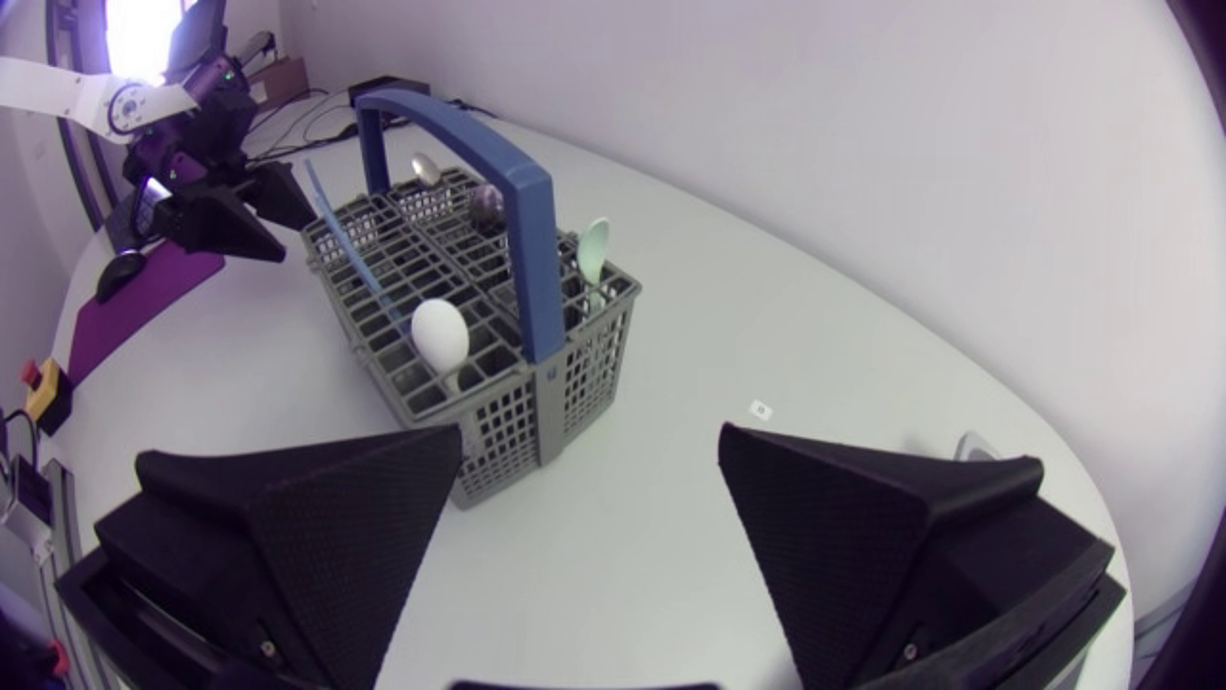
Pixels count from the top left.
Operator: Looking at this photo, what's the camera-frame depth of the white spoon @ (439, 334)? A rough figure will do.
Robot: It's 18 centimeters away.
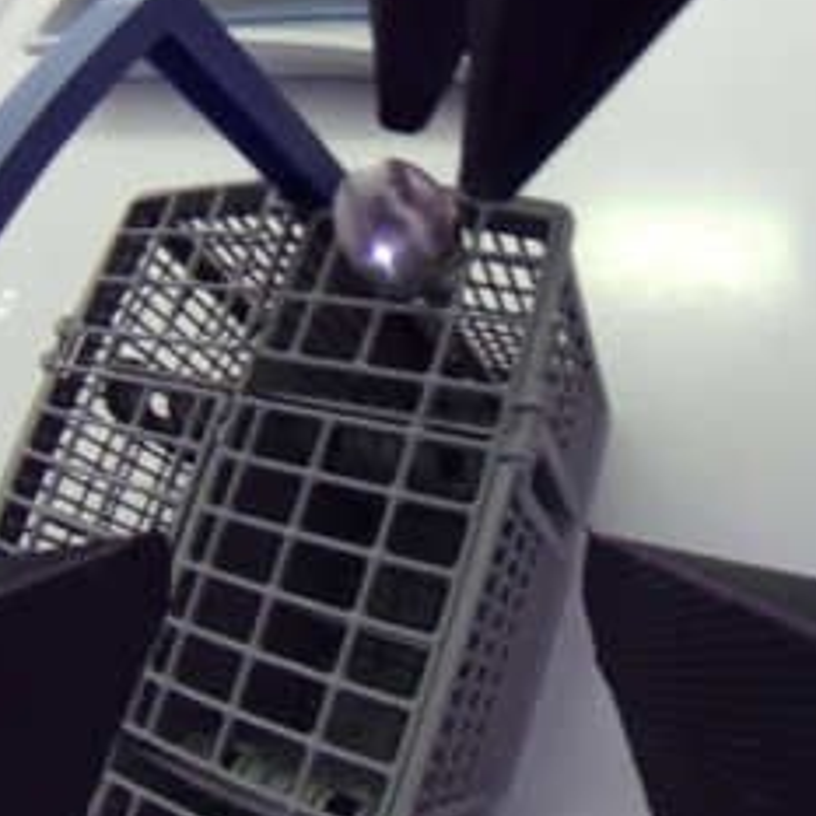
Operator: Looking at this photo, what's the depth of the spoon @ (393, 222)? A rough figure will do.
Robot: It's 18 centimeters away.
